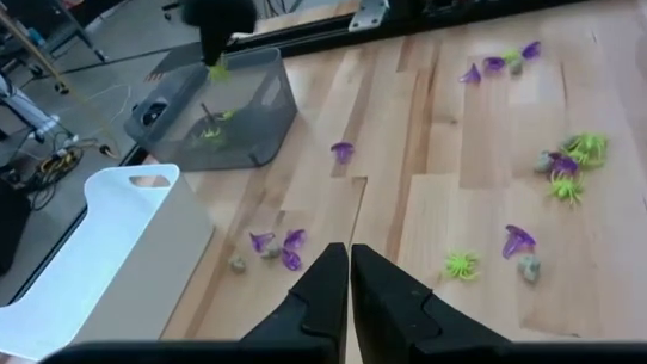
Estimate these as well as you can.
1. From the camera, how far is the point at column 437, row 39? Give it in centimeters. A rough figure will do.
About 53 cm.
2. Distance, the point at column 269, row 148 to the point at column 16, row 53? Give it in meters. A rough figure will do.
About 4.53 m.
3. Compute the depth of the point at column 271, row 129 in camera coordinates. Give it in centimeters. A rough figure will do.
About 45 cm.
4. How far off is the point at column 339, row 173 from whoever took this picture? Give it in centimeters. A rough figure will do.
About 41 cm.
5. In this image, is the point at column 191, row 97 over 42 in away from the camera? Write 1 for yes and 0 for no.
0
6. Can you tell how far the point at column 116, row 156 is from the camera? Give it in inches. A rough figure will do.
About 97 in.
